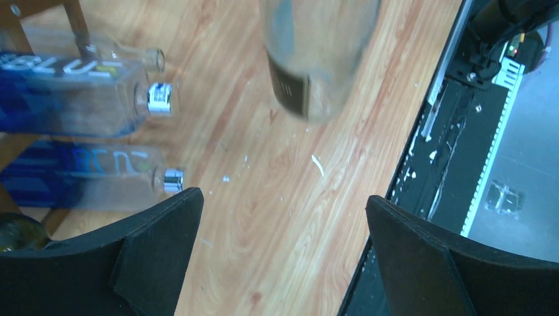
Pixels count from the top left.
Gust hitting the blue-tinted bottle seen at (95, 177) on its centre-facing side: would it move right or left in the photo? -> Left.
Which side should I shove the wine bottle seen at (24, 235) from, left or right, so it slides out of the frame across the closer side edge? -> Right.
Turn the image a quarter turn anticlockwise: which of the wine bottle seen at (24, 235) or the blue-tinted bottle seen at (95, 177) is then nearer the left-hand edge? -> The blue-tinted bottle.
